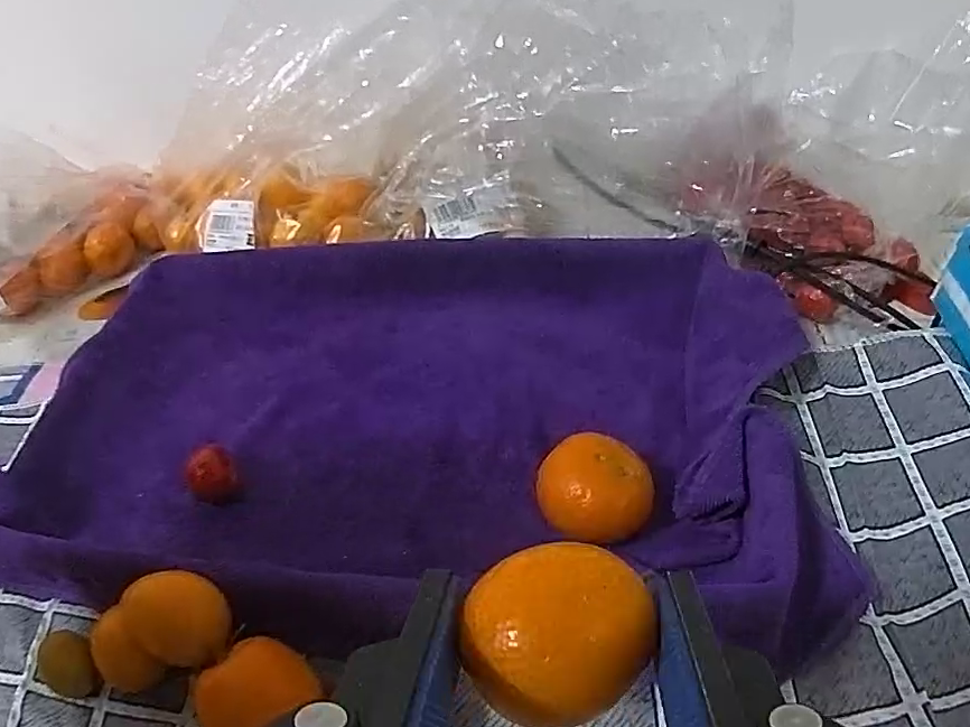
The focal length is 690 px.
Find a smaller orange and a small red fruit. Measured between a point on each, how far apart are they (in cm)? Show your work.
Smaller orange: pixel (597, 495), depth ≈ 24.1 cm
Small red fruit: pixel (211, 475), depth ≈ 26.3 cm
Gap in the image plane ≈ 15.9 cm
Depth gap = 26.3 − 24.1 = 2.2 cm
Total distance = √(gap in the image plane² + depth gap²) = √(15.9² + 2.2²) = 16.1 cm
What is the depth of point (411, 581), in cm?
20.9
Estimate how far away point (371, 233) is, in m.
0.37
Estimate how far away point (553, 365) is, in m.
0.33
